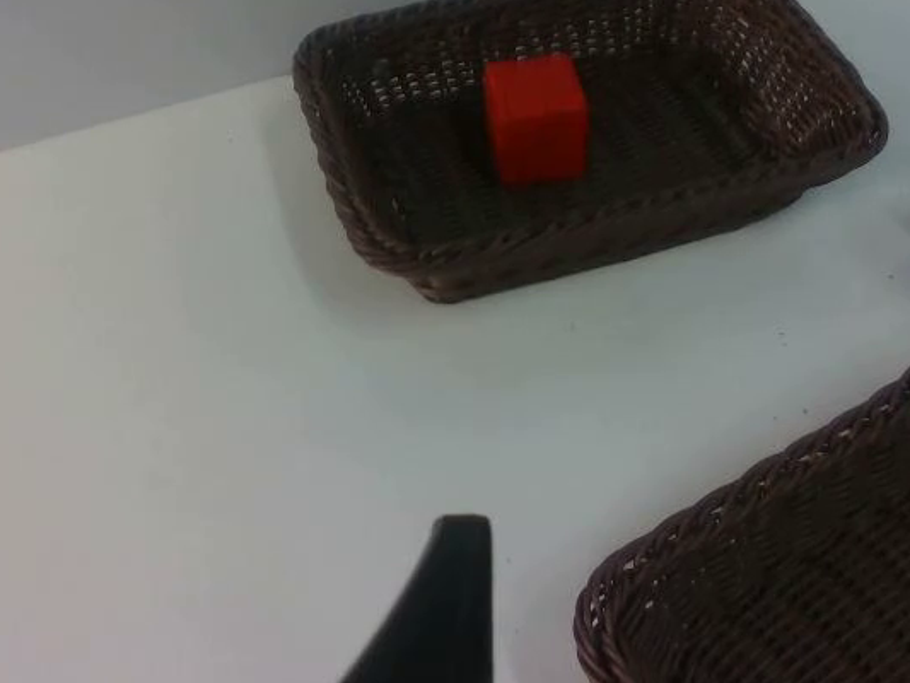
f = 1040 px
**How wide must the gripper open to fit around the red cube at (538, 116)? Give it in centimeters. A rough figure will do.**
My estimate is 5 cm.

